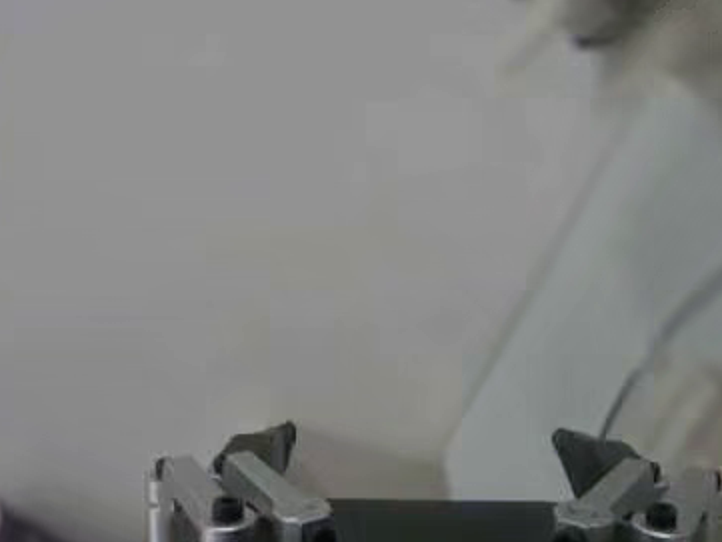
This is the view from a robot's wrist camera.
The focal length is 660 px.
Q1. Tell me how far into the scene the spot at pixel (21, 407) sits, measured from the camera. A rough figure will do.
A1. 77 cm

Q2. In this image, which is closer: the spot at pixel (383, 173) or the spot at pixel (611, 399)?
A2. the spot at pixel (611, 399)

Q3. Guess how far the spot at pixel (335, 97) is from the lens. A rough figure will do.
A3. 68 cm

Q4. how much behind the spot at pixel (693, 85) is the spot at pixel (391, 451)
A rough figure will do.
A4. 39 cm

Q5. i need the depth for the spot at pixel (341, 267)
A rough figure will do.
A5. 72 cm

